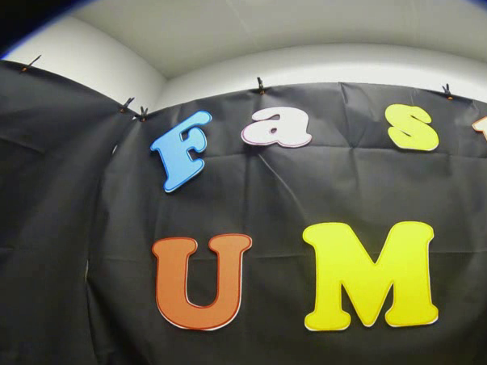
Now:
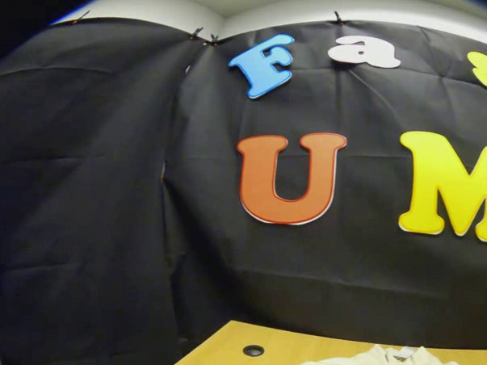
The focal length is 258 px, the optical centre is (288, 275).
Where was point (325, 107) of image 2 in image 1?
[233, 203]
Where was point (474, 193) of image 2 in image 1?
[380, 281]
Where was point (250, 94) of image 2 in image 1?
[166, 188]
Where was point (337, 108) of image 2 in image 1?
[244, 203]
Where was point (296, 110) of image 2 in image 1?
[207, 206]
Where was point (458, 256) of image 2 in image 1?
[369, 344]
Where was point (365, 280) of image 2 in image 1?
out of view
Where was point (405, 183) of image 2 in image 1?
[309, 283]
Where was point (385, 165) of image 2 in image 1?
[289, 265]
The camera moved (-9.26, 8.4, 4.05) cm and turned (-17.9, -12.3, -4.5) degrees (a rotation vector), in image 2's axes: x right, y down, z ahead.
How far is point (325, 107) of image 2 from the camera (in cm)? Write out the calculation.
Match in image 1: (233, 203)
Lens distortion: too large to triangulate
Depth by eye ≈ 57.4 cm
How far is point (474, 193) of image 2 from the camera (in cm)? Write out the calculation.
Match in image 1: (380, 281)
Lens distortion: too large to triangulate
Depth by eye ≈ 46.7 cm
